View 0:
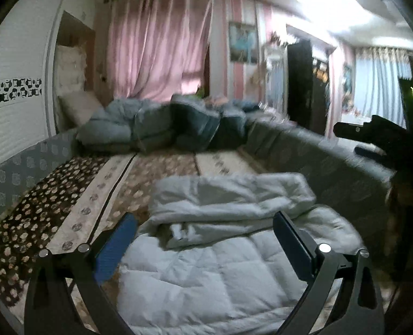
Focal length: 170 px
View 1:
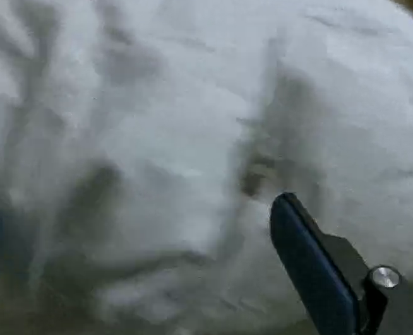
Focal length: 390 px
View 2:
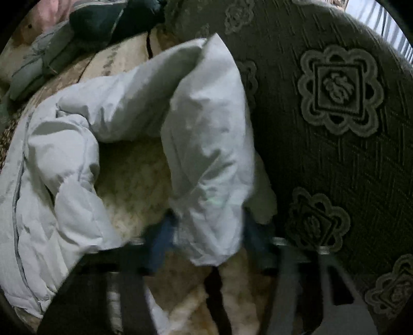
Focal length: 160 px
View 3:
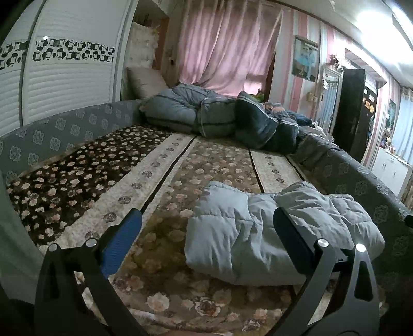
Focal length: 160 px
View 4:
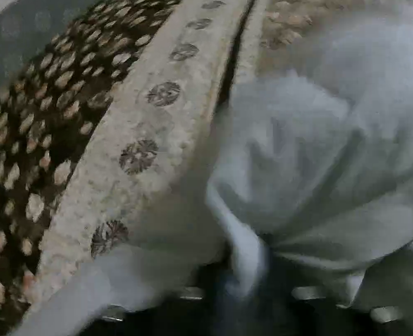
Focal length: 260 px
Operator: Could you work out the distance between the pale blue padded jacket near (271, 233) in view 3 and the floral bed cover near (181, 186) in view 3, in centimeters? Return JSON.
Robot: {"answer_cm": 44.2}
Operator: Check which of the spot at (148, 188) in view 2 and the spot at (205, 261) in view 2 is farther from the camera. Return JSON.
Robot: {"answer": "spot at (148, 188) in view 2"}
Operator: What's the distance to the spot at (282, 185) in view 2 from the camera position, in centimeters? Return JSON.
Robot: {"answer_cm": 15.7}
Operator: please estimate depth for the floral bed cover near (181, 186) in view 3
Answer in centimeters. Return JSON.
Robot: {"answer_cm": 60.4}
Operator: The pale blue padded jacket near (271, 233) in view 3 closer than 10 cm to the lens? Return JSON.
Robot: {"answer": false}
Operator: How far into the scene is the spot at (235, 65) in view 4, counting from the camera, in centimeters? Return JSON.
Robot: {"answer_cm": 31.3}
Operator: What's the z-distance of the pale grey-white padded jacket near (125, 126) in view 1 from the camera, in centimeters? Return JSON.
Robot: {"answer_cm": 13.0}
